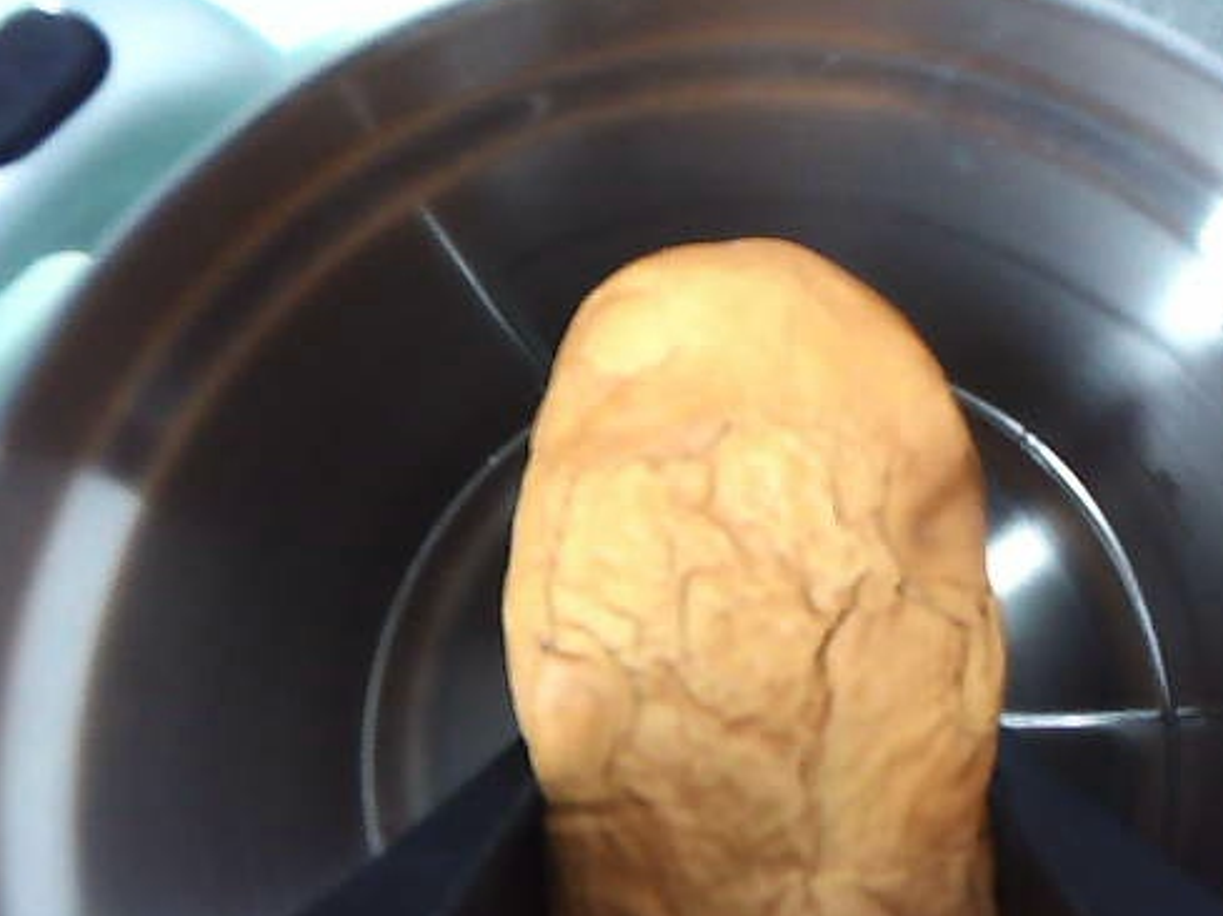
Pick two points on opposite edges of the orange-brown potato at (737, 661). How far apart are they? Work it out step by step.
Real size ≈ 4.6 cm
Endpoints: (506, 661), (1004, 661)
Apparent size = 1004 − 506 = 498 px
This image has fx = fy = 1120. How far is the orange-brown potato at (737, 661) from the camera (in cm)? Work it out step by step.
Depth = focal length × real size / apparent size = 1120 × 4.6 / 498 = 10.3 cm
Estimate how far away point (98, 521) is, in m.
0.118
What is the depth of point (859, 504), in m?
0.103
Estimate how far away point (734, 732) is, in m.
0.097
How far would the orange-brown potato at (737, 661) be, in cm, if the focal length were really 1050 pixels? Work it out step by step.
Depth = focal length × real size / apparent size = 1050 × 4.6 / 498 = 9.7 cm
